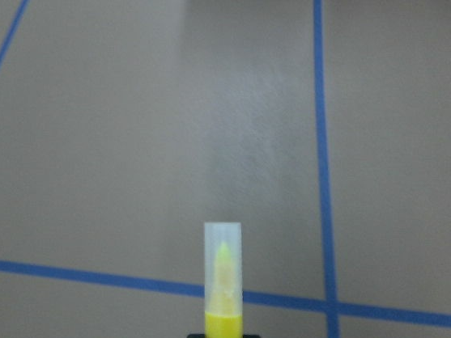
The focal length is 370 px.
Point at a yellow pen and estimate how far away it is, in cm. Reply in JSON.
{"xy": [223, 246], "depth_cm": 14.7}
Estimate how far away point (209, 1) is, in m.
0.50
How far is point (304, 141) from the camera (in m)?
0.40
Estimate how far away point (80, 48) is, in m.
0.49
